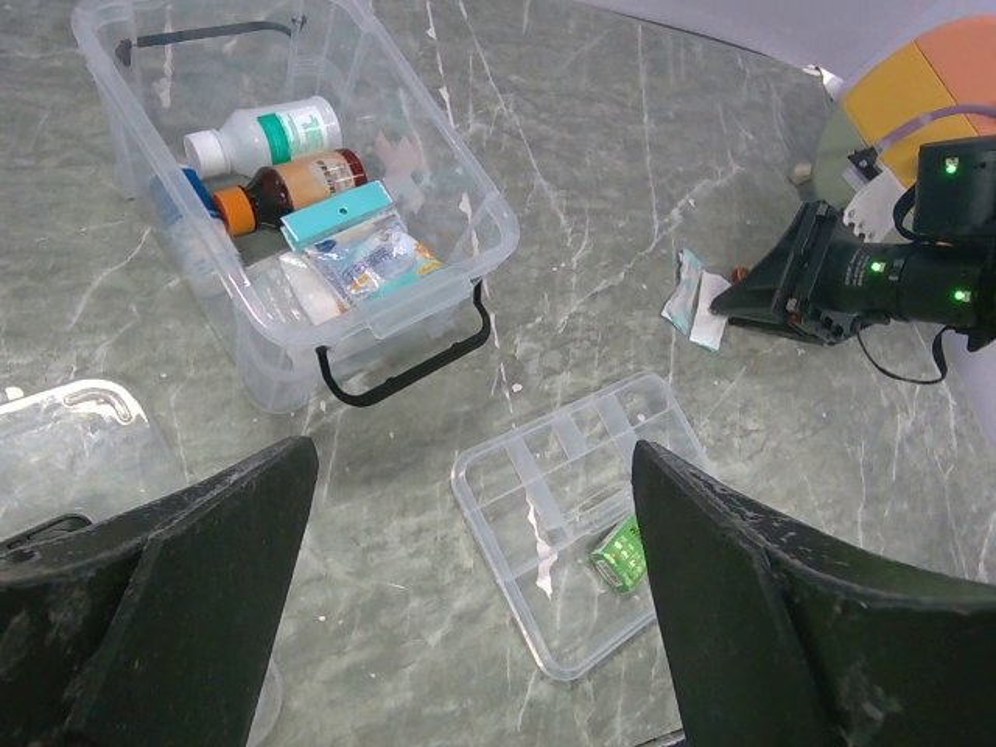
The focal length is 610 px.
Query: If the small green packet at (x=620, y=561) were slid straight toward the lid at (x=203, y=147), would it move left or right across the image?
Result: left
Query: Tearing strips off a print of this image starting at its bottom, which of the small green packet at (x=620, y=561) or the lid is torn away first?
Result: the small green packet
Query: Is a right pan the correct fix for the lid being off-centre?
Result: no
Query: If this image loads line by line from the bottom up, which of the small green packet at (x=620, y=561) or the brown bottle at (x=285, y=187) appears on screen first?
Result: the small green packet
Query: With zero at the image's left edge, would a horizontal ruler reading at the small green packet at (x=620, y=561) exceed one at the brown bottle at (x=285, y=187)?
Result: yes
